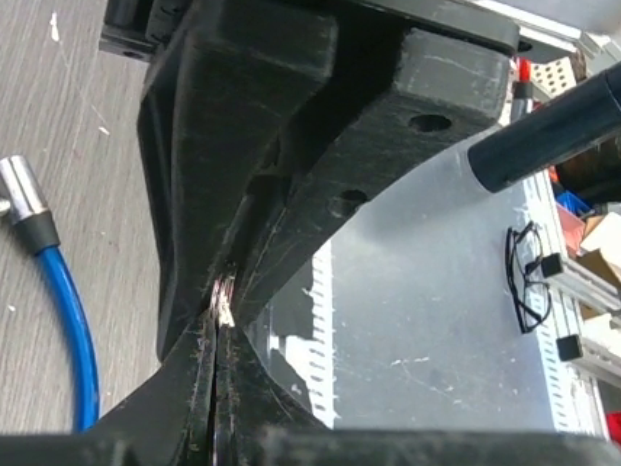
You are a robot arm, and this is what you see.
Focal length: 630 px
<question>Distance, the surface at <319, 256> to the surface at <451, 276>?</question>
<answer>200 mm.</answer>
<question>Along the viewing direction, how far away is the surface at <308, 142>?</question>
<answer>132 mm.</answer>
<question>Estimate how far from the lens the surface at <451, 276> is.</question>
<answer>696 mm.</answer>
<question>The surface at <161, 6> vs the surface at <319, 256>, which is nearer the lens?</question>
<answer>The surface at <161, 6>.</answer>
